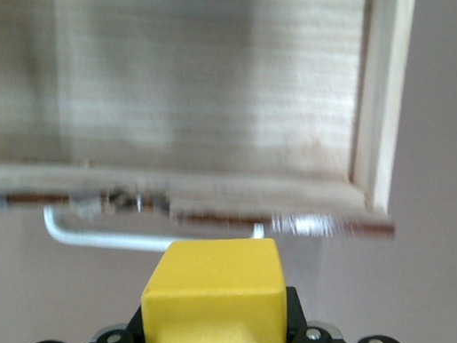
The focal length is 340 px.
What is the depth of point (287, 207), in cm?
22.6
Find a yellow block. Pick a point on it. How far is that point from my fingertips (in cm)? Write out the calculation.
Where the fingertips would meet: at (222, 303), depth ~ 16.4 cm
Yellow block: at (214, 300), depth ~ 11.9 cm
Ahead = object depth - fingertip depth = 11.9 - 16.4 = -4.5 cm
Right of the fingertips ~ 0.0 cm
Down from the fingertips ~ -1.7 cm
Distance = sqrt(ahead**2 + right**2 + down**2) = sqrt((-4.5)**2 + 0.0**2 + (-1.7)**2) = 4.8 cm
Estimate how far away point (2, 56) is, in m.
0.267
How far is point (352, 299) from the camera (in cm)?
39.0
